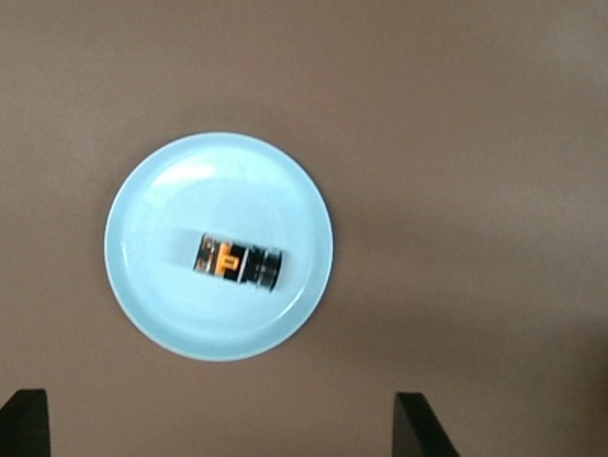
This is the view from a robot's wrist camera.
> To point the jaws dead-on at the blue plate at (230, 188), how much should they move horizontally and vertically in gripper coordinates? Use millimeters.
left by 13 mm / up by 46 mm
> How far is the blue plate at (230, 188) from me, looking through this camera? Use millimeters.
490 mm
